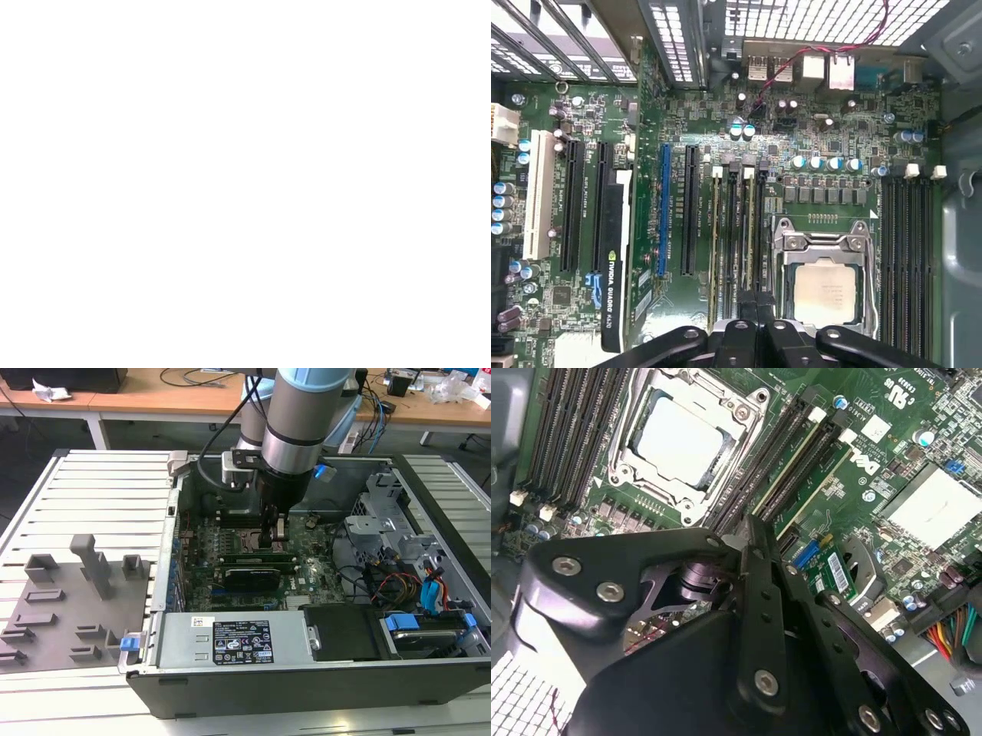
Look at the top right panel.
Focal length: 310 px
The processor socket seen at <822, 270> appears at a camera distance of 8.4 inches.
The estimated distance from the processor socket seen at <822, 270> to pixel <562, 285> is 7.2 inches.
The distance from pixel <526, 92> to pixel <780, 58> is 7.2 inches.
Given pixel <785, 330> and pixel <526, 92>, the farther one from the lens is pixel <526, 92>.
